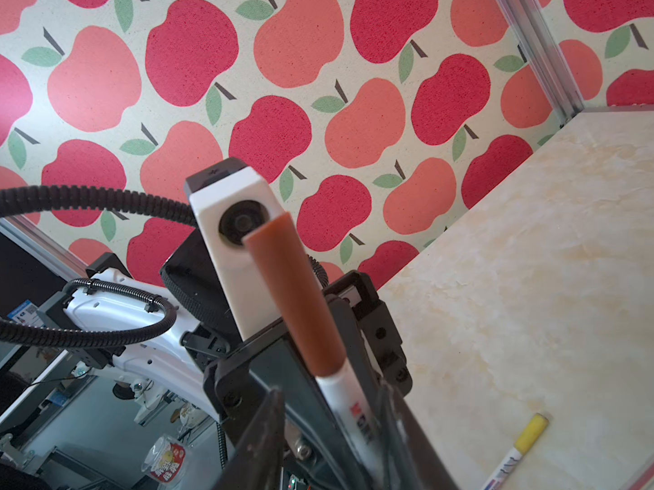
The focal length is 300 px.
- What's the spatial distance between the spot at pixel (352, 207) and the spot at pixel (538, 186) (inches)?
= 14.2
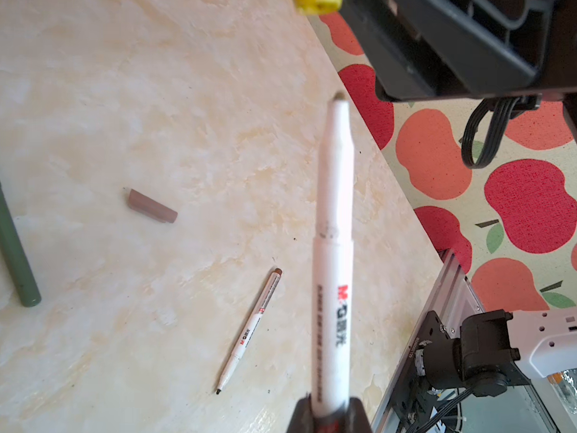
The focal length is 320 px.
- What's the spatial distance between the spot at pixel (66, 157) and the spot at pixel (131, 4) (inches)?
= 8.1
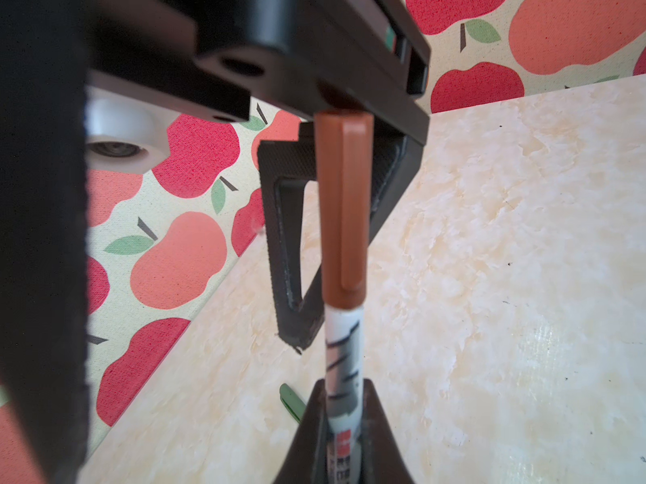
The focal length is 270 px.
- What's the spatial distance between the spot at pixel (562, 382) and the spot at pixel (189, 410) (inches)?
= 17.3
